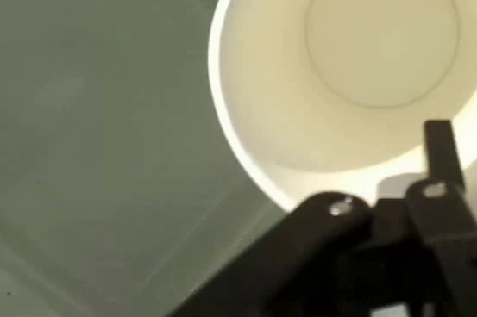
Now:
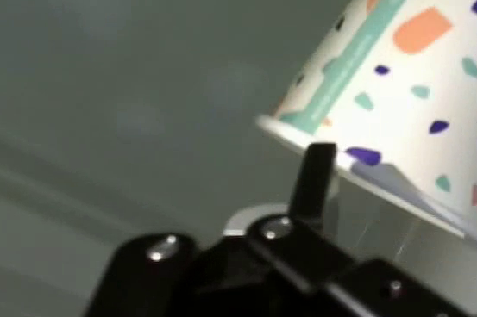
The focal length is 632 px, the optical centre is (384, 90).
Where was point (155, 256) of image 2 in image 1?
on the gripper
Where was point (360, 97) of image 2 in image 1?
moved
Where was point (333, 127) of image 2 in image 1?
moved
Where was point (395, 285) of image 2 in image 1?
on the gripper
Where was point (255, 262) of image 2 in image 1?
on the gripper
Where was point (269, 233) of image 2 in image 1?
on the gripper
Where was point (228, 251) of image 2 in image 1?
on the gripper
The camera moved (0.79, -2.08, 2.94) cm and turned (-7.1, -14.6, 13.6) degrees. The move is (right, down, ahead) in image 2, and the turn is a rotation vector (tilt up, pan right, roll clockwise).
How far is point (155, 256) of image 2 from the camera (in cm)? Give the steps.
Match in image 1: it moves with the camera, so can't triangulate
Depth by eye ≈ 10.3 cm
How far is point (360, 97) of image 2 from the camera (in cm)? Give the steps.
Match in image 1: it moved, so can't triangulate
Depth by eye ≈ 18.7 cm
